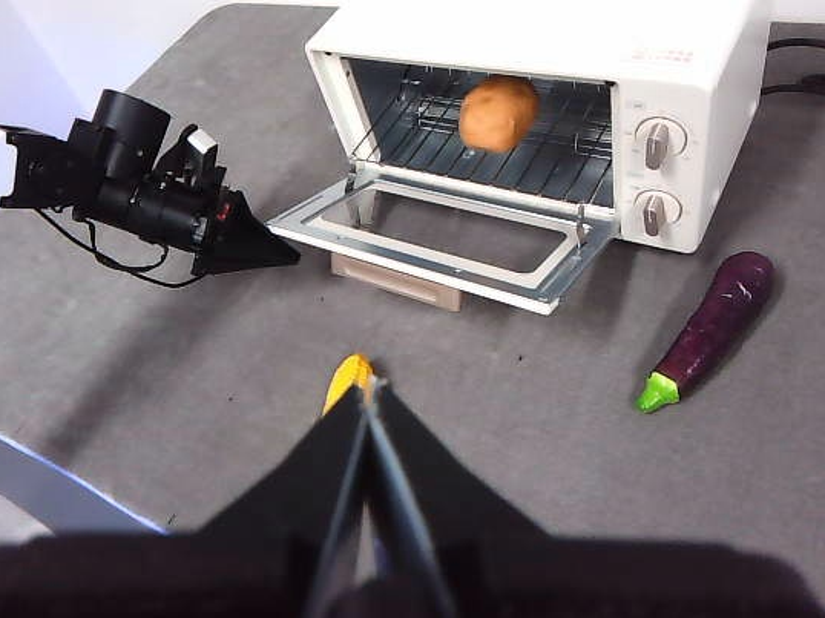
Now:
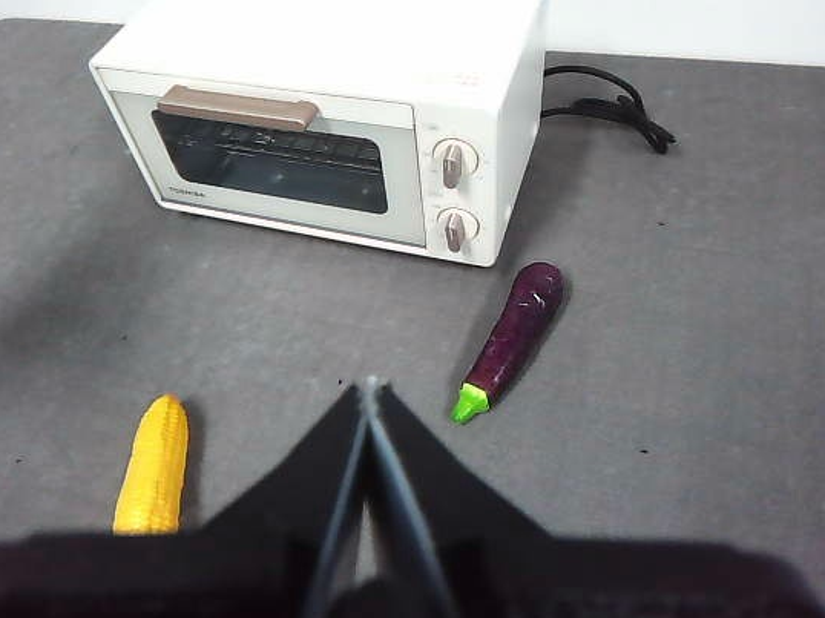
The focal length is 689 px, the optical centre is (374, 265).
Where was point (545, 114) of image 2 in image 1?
[766, 91]
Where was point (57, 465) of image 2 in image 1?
[262, 406]
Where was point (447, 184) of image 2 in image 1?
[649, 165]
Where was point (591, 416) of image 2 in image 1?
[796, 420]
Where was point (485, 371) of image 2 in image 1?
[677, 362]
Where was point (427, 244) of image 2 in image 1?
[622, 226]
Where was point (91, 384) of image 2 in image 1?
[292, 338]
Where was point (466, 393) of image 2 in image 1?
[655, 382]
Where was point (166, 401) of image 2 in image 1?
[356, 359]
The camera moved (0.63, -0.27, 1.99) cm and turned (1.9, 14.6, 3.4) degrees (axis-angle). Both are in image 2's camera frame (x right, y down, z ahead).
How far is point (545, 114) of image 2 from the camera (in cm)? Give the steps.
Same point in image 1: (766, 91)
Lens distortion: small
With the camera's turn undone = (766, 91) rotated by (-1.9, -14.6, -3.4) degrees = (548, 115)
Parallax in x = 548 - 545 = 3 px, too small to triangulate
Estimated depth ≈ 79.8 cm
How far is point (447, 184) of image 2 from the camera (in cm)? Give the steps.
Same point in image 1: (649, 165)
Lens distortion: small
With the camera's turn undone = (649, 165) rotated by (-1.9, -14.6, -3.4) degrees = (455, 184)
Parallax in x = 455 - 447 = 8 px, too small to triangulate
Estimated depth ≈ 54.5 cm
